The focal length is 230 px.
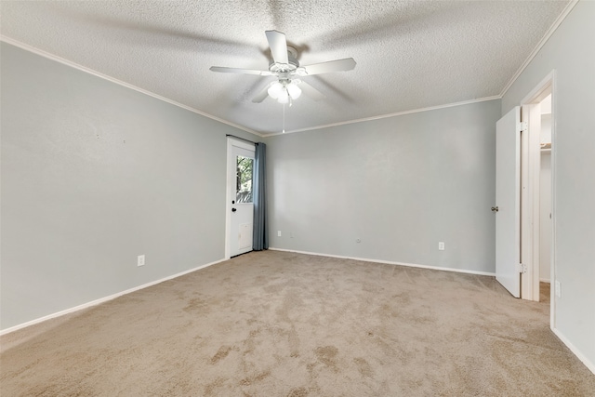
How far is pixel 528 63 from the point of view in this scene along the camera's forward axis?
221 cm

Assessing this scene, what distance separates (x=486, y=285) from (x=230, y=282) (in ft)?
10.5

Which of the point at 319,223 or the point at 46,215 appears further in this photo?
the point at 319,223

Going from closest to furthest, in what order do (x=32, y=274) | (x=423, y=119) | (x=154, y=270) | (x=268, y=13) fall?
(x=268, y=13) < (x=32, y=274) < (x=154, y=270) < (x=423, y=119)

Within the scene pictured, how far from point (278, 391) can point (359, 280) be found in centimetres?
195

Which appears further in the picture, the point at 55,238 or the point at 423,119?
the point at 423,119

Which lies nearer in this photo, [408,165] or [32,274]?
[32,274]

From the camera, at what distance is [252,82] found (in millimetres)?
2605

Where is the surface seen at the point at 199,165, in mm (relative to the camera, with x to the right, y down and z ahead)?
(-1524, -506, 3516)

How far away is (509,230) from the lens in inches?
101

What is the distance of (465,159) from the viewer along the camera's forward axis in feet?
10.6

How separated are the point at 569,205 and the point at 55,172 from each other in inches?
167

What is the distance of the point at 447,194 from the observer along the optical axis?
3.33 meters

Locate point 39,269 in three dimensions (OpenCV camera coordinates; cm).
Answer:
(-230, 63, 202)

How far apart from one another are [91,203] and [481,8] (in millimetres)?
3775

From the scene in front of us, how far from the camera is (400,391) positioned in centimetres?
129

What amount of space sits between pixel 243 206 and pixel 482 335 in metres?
3.74

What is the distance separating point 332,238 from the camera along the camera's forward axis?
4.17 meters

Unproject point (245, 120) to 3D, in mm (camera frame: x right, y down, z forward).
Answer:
(-901, -1363, 3949)

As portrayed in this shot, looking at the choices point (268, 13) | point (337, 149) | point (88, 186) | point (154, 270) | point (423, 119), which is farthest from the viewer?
point (337, 149)

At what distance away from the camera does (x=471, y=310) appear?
220 centimetres

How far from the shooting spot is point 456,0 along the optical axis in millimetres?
1522

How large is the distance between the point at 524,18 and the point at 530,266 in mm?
2287
